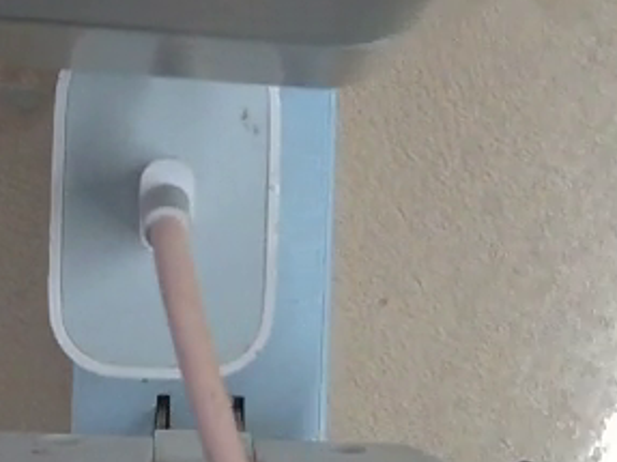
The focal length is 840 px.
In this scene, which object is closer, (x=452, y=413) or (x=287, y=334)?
(x=287, y=334)

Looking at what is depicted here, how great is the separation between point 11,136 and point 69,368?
5.0 cm

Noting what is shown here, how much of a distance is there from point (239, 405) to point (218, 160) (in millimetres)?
58

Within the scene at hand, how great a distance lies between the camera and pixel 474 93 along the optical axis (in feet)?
0.587

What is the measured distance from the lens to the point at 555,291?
18.0 centimetres

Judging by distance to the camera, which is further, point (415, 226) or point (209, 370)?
point (415, 226)

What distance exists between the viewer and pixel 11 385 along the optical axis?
0.167m

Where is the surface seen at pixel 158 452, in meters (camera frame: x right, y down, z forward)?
(-0.018, 0.027, 0.101)

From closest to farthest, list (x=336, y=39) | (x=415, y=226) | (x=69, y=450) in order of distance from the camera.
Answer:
(x=336, y=39)
(x=69, y=450)
(x=415, y=226)

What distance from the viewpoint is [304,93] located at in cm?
14.7

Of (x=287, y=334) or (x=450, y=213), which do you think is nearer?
(x=287, y=334)

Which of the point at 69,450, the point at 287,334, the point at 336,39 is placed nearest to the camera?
the point at 336,39

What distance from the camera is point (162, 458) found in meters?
0.099

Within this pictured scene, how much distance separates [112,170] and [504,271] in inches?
4.03

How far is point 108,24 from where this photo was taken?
0.059m

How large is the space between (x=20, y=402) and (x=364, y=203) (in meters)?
0.082

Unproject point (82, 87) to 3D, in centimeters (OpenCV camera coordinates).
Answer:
(-2.7, -1.8, 10.0)

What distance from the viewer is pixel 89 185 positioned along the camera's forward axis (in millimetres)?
100

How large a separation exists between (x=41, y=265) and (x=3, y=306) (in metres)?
0.012

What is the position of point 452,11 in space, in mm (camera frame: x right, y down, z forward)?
(29, -46, 179)

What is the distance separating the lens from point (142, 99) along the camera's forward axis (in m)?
0.101

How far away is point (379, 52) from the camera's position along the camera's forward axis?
2.52 inches

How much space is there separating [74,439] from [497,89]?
0.116 meters
